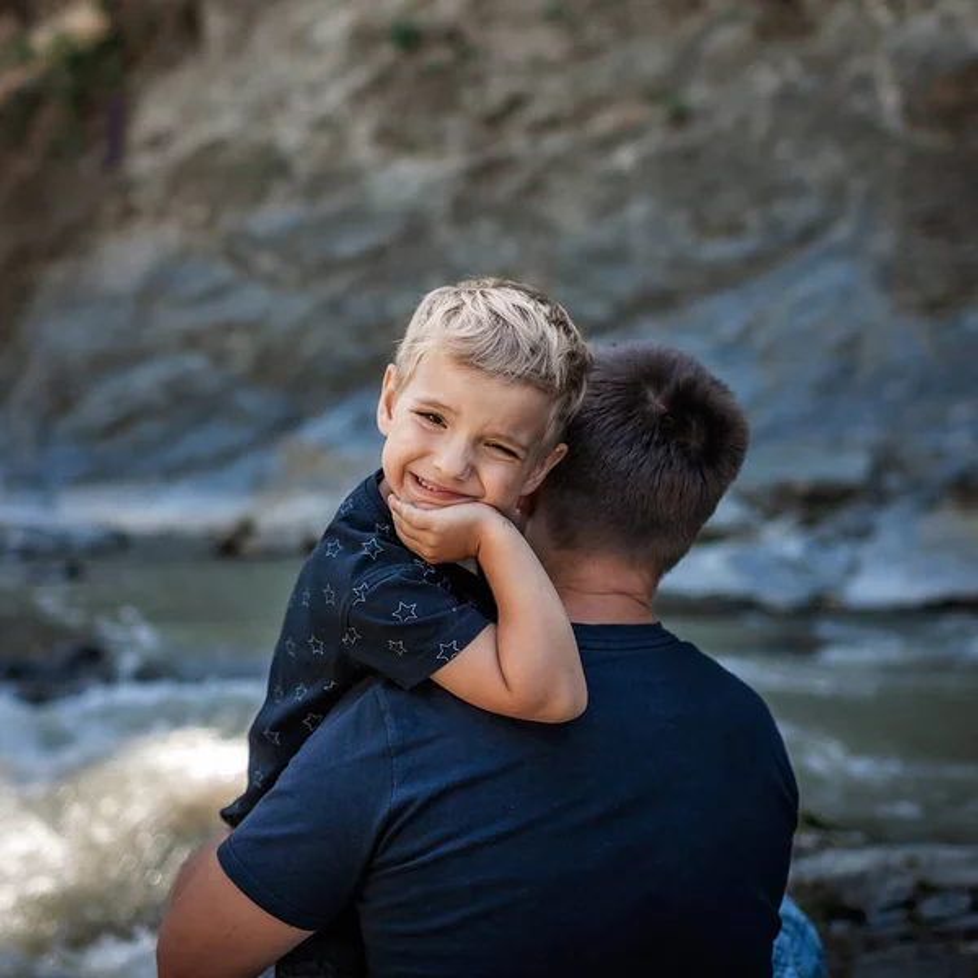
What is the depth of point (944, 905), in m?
2.42
